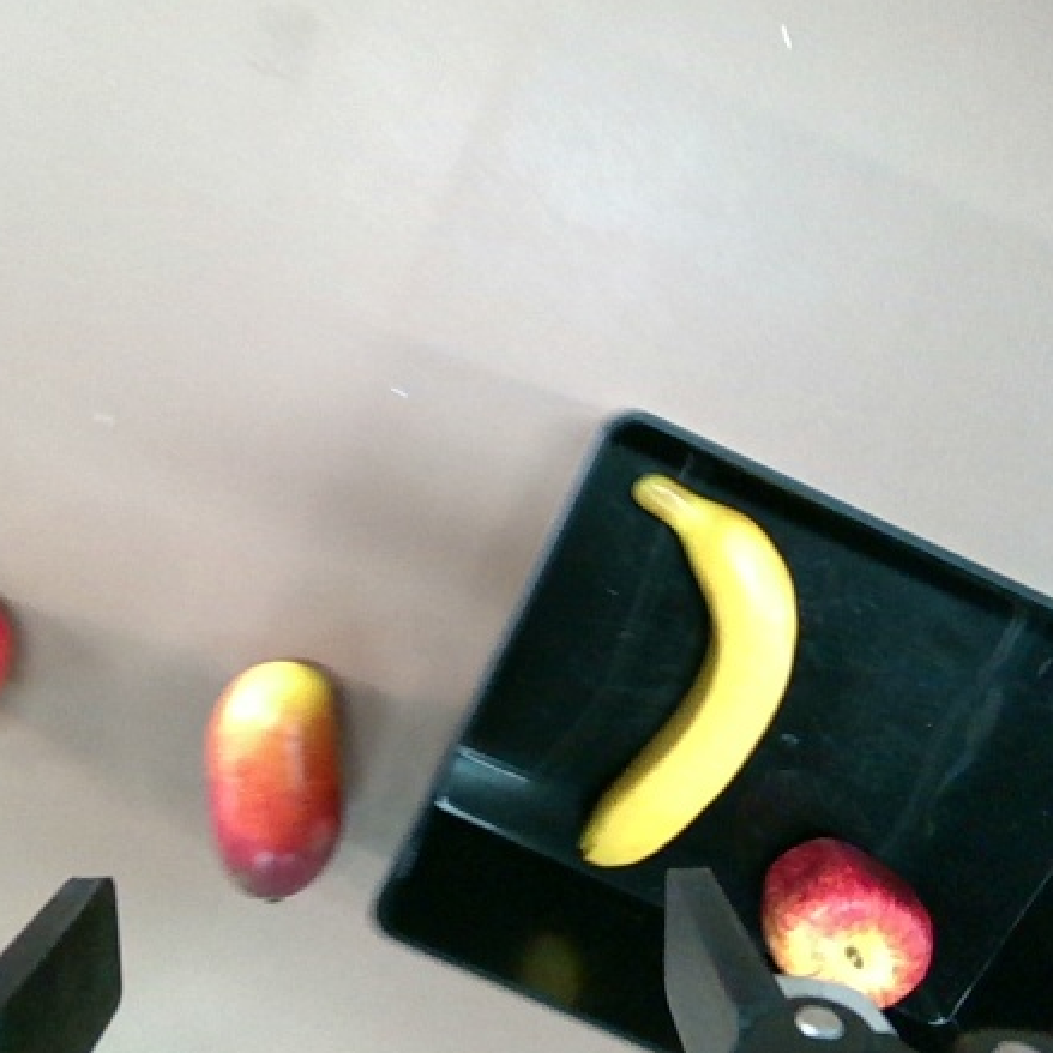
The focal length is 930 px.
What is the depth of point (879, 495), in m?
0.42
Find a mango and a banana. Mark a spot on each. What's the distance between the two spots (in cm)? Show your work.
Mango: pixel (277, 775), depth ≈ 43.0 cm
Banana: pixel (713, 677), depth ≈ 42.3 cm
Difference in the image plane ≈ 20.5 cm
Depth difference = 43.0 - 42.3 = 0.7 cm
Straight-line distance = √(difference in the image plane² + depth difference²) = √(20.5² + 0.7²) = 20.5 cm
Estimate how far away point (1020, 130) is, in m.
0.38
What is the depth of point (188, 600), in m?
0.47
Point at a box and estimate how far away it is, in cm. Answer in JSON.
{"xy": [977, 703], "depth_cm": 44.0}
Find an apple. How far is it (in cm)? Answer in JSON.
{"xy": [847, 922], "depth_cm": 43.0}
